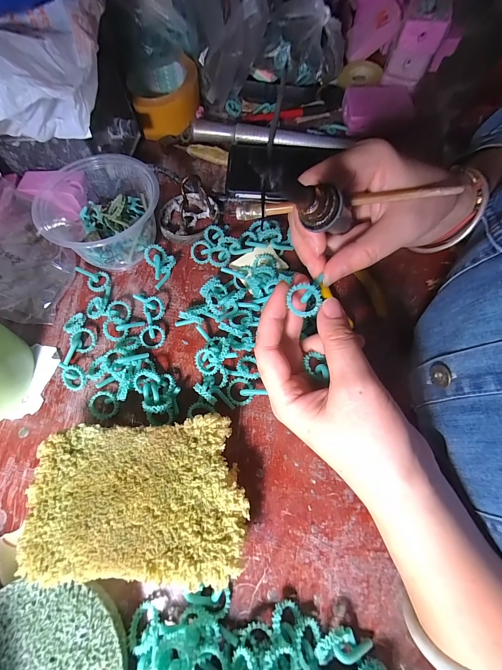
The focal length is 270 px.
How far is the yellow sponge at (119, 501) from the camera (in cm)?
19.2
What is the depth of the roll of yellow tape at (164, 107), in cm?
36.7
